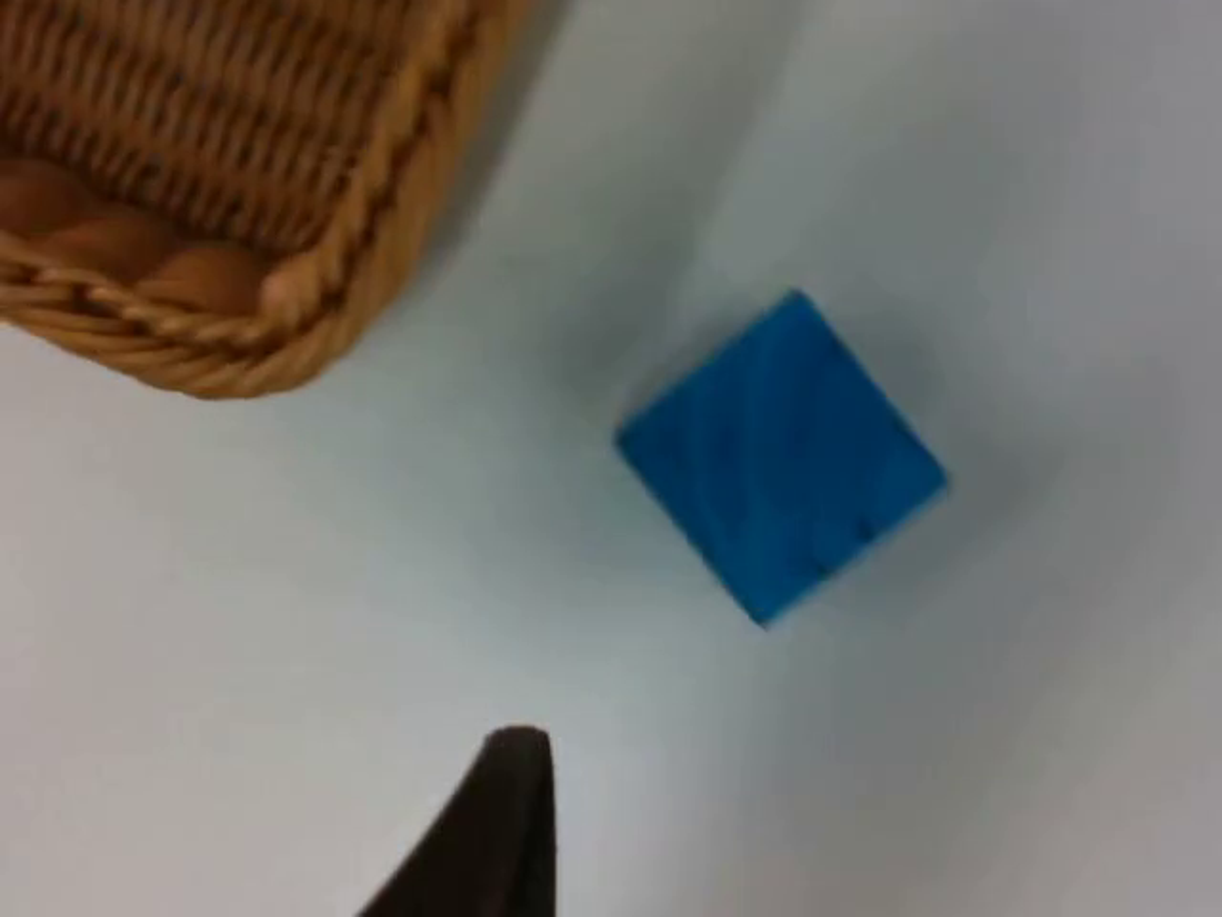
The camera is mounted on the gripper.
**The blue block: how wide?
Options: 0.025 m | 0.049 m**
0.049 m

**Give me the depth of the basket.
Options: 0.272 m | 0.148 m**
0.272 m

